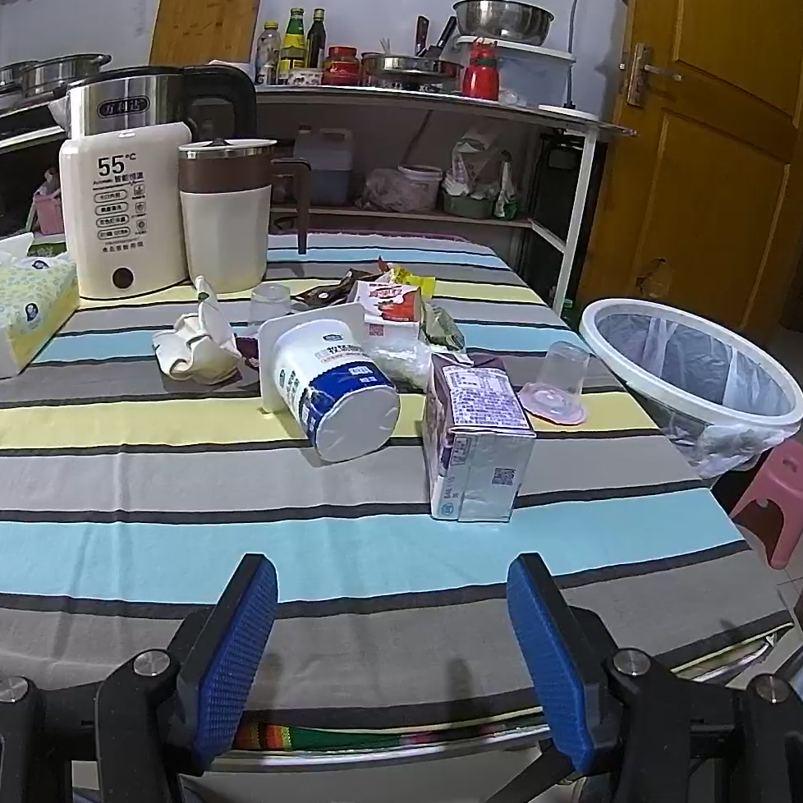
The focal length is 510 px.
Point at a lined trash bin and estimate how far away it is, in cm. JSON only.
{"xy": [718, 410], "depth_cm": 32.5}
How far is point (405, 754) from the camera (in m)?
0.147
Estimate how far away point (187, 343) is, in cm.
27.6
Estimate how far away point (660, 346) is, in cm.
52.5
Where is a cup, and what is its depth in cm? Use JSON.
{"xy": [554, 396], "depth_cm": 30.9}
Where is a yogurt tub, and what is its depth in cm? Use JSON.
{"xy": [344, 403], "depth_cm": 22.9}
